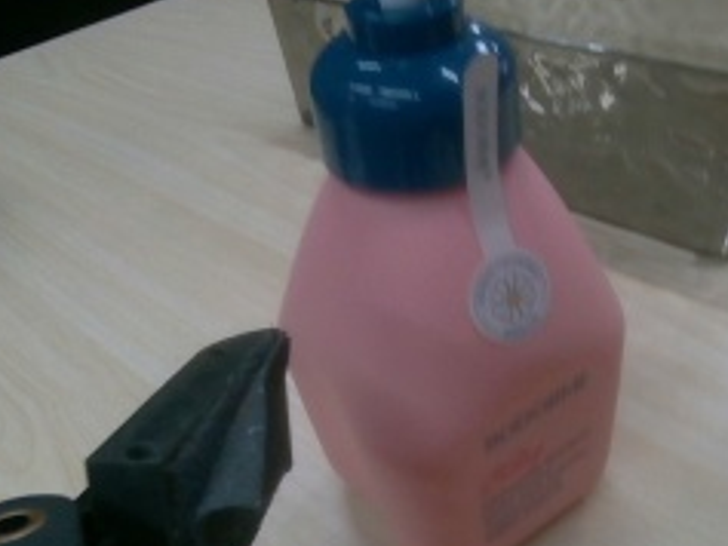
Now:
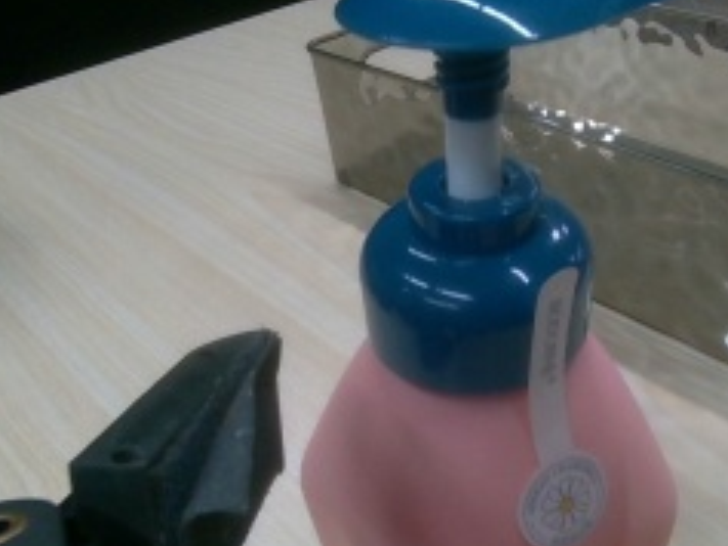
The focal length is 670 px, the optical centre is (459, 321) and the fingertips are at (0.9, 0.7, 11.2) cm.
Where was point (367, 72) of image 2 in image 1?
[323, 4]
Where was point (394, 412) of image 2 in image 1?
[354, 228]
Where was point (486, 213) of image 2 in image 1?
[415, 16]
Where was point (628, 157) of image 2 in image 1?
[571, 53]
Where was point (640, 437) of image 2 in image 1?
[579, 250]
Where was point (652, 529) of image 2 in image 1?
[601, 342]
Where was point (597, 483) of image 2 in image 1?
[540, 280]
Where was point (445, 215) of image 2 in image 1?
[379, 19]
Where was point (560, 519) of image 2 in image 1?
[509, 312]
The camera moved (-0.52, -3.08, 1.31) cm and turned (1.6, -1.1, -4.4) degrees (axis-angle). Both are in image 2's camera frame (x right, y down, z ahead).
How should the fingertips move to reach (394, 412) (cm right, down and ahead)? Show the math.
In image 1: (354, 228)
Lens distortion: small
With the camera's turn undone = (354, 228) rotated by (-1.6, 1.1, 4.4) degrees = (374, 240)
Shift in y = 240 - 412 = -172 px
Pixels from centre = 240 - 321 = -81 px
Depth = (focal length * move down - pixels from centre * move ahead) / shift = (670 * (-3.08) - (-81) * 1.31) / (-172) = (-2063.6 - (-106.11)) / (-172) = -1957.49 / (-172) = 11.4 cm
Right of the camera = (x - centre x) * depth / focal length = (394 - 459) * 11.4 / 670 = -1.1 cm
Down from the camera = (y - centre y) * depth / focal length = (412 - 321) * 11.4 / 670 = 1.5 cm
From the fingertips = (right, down, depth) - fingertips = (-1.1, 1.5, 11.4) - (0.9, 0.7, 11.2) = (-2.0, 0.8, 0.2) cm
Between the fingers? yes
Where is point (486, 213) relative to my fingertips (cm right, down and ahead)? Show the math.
In image 1: (415, 16)
Lens distortion: small
With the camera's turn undone = (415, 16) rotated by (-1.6, 1.1, 4.4) degrees = (451, 37)
Shift in y = 37 - 213 = -176 px
Pixels from centre = 37 - 321 = -284 px
Depth = (focal length * move down - pixels from centre * move ahead) / shift = (670 * (-3.08) - (-284) * 1.31) / (-176) = (-2063.6 - (-372.04)) / (-176) = -1691.56 / (-176) = 9.6 cm
Right of the camera = (x - centre x) * depth / focal length = (486 - 459) * 9.6 / 670 = 0.4 cm
Down from the camera = (y - centre y) * depth / focal length = (213 - 321) * 9.6 / 670 = -1.5 cm
From the fingertips = (right, down, depth) - fingertips = (0.4, -1.5, 9.6) - (0.9, 0.7, 11.2) = (-0.5, -2.2, -1.6) cm
Between the fingers? no
